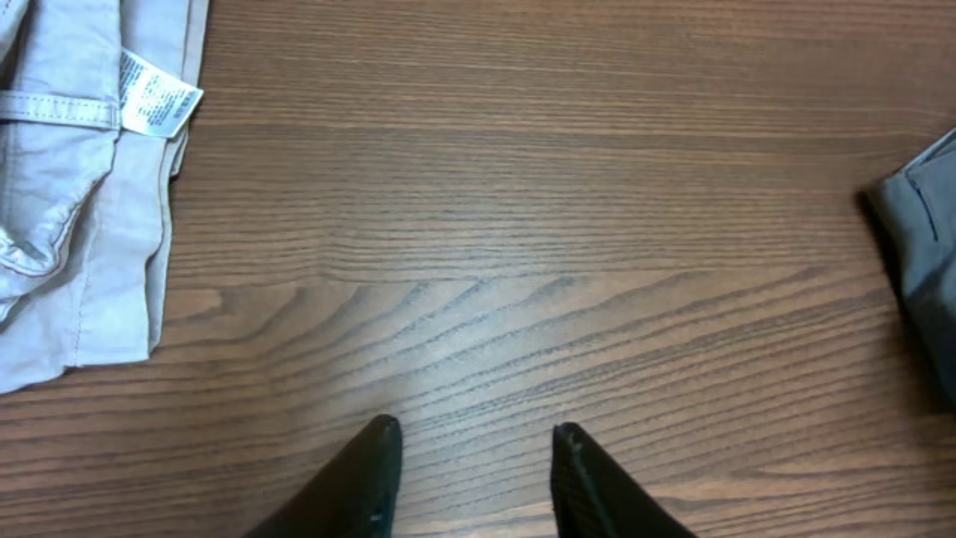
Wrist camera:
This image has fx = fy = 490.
Prompt: Is the grey cloth at (914, 199) left or right of the gripper, and by how much?
Response: Looks like 29.2 centimetres right.

Prompt: How far must the end effector move forward until its tips are level with the grey cloth at (914, 199)?
Response: Roughly 24.0 centimetres ahead of the tips.

